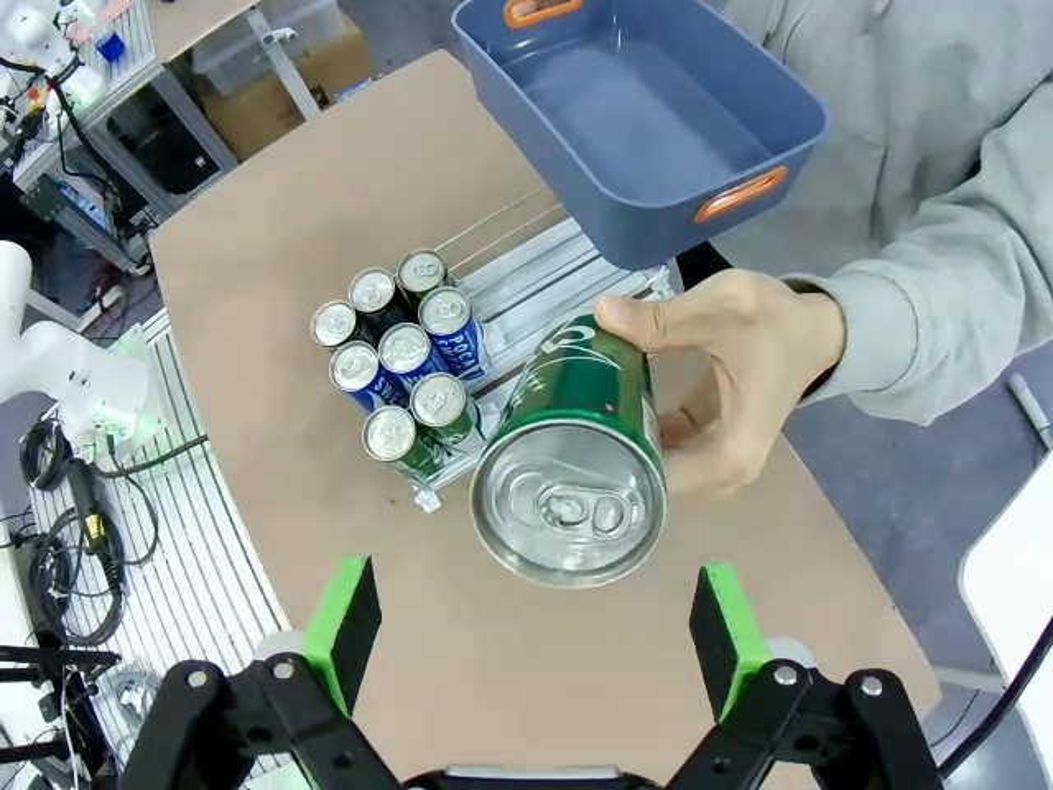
From this view, does the blue-and-white can at (448, 320) appear wider than 10 centimetres?
=> No.
In relation to the blue plastic bin at (667, 130), is the blue-and-white can at (448, 320) right or left in the image?
=> Left.
in this photo, which way does the green can at (392, 440) have to slide to end up at the blue plastic bin at (667, 130): right or left?
=> Right.
Does the green can at (392, 440) measure under 2.6 centimetres across?
=> No.
On screen, must the blue-and-white can at (448, 320) move down or up to reach the green can at (392, 440)?
=> Down.
